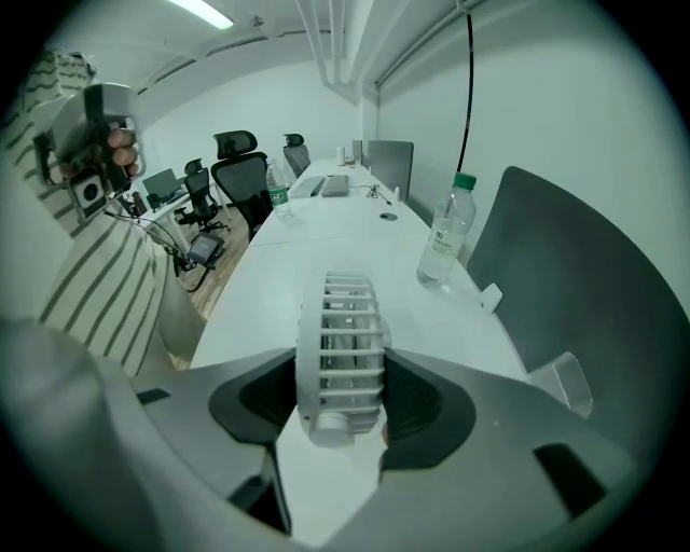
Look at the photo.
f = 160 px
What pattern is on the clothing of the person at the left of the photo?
The clothing is pale with dark stripes.
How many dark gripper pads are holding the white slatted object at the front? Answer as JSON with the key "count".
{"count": 2}
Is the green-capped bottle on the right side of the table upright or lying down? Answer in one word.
Upright
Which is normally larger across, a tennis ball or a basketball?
A basketball is normally larger across than a tennis ball.
Answer this for the image: the fan seen at [342, 335] closer to the camera than the spot at [421, 136]? (Y/N)
Y
Give me the direct distance from the spot at [272, 292] to the fan seen at [342, 335].
28.5 centimetres
